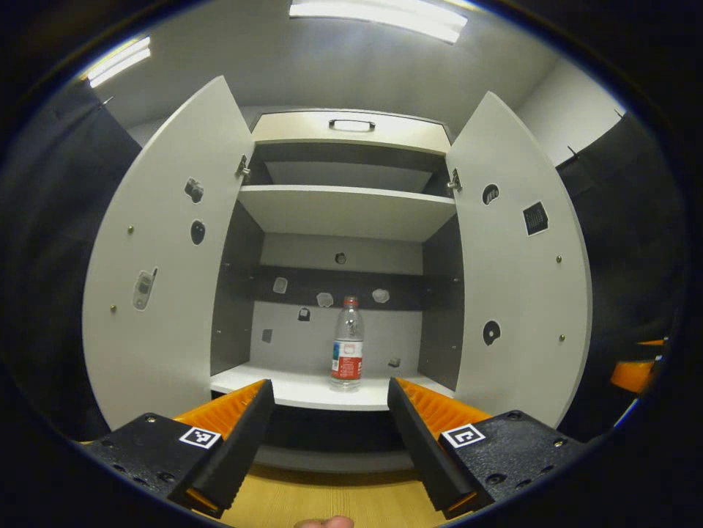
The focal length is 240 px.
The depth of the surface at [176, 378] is 24.6 cm.
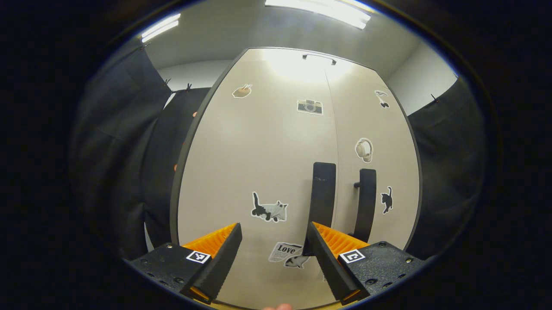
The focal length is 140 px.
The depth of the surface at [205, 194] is 19.6 cm.
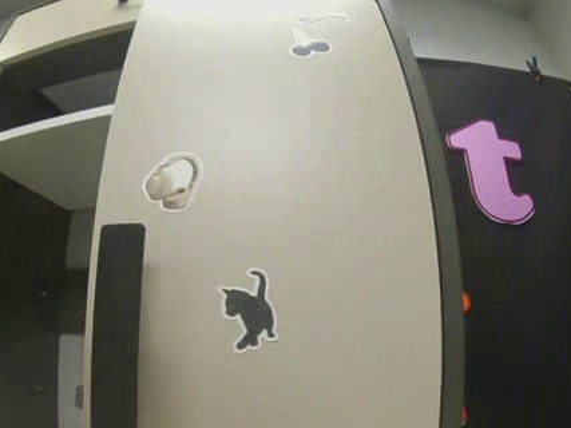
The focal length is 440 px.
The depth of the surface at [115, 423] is 20.8 cm.
